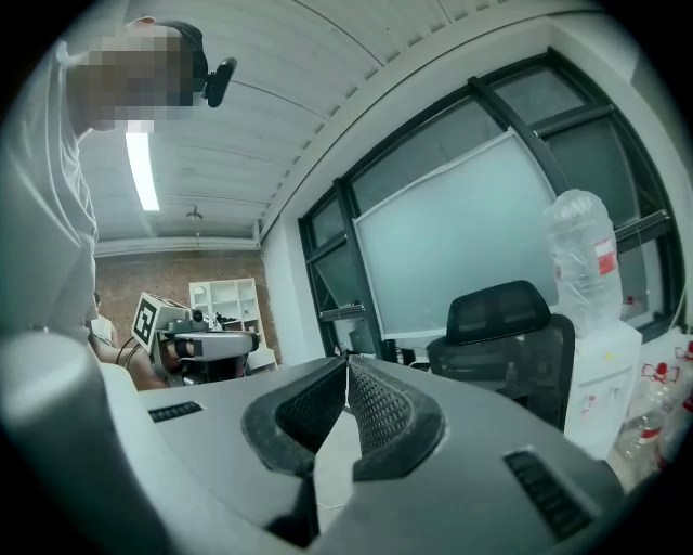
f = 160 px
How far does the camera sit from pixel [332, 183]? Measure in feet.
Somewhere near 6.1 ft.

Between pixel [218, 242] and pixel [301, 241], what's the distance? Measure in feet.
Around 4.6 ft.

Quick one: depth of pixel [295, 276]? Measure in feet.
About 7.1 ft from the camera.

